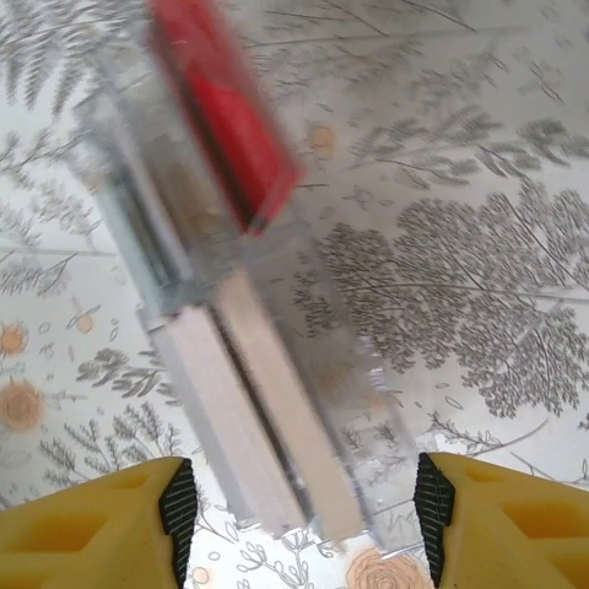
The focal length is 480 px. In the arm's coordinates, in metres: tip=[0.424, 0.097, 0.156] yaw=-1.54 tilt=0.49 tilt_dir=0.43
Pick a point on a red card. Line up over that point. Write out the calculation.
Red card: at (225, 112)
Where the gripper would land: (362, 371)
Offset right in the picture ≈ -0.033 m
Offset up in the picture ≈ 0.093 m
Picture right, in the arm's axes = (cos(yaw), sin(yaw)) = (cos(-1.54), sin(-1.54)) = (0.031, -1.000)
Picture up, in the arm's axes = (-sin(yaw), cos(yaw)) = (1.000, 0.031)
Move = offset right × picture right + offset up × picture up = -0.033 × (0.031, -1.000) + 0.093 × (1.000, 0.031) = (0.092, 0.036) m
Target = tip + move = (0.424, 0.097) + (0.092, 0.036) = (0.516, 0.133) m
Distance to move = √(0.092² + 0.036²) = 0.099 m
Lined up to begin with (within 0.02 m)? 0.099 ≥ 0.02, so no
